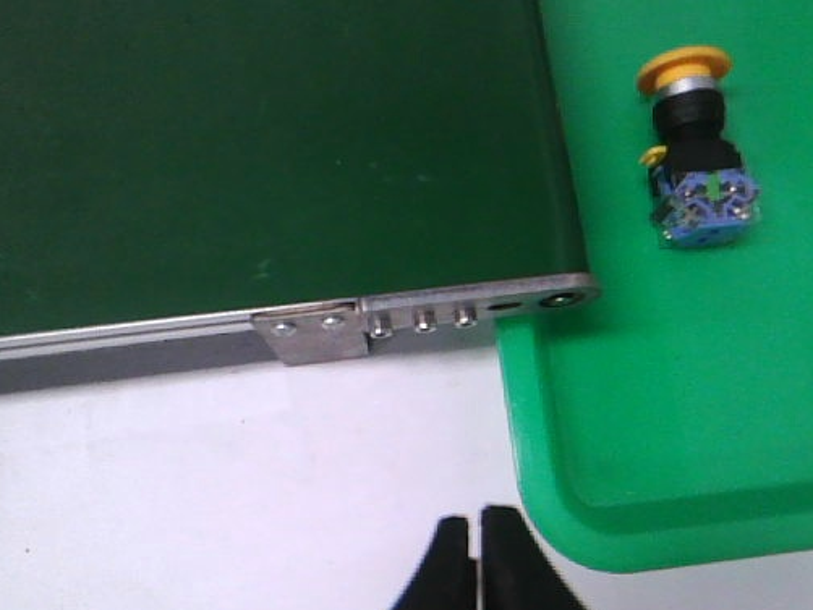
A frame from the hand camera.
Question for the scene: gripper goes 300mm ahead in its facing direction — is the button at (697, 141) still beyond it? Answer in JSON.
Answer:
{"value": false}
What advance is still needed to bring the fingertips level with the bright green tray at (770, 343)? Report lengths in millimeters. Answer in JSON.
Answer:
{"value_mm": 215}
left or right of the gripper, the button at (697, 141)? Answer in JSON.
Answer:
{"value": "right"}
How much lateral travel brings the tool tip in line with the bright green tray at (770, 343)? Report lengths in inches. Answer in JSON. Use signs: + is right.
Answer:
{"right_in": 4.7}
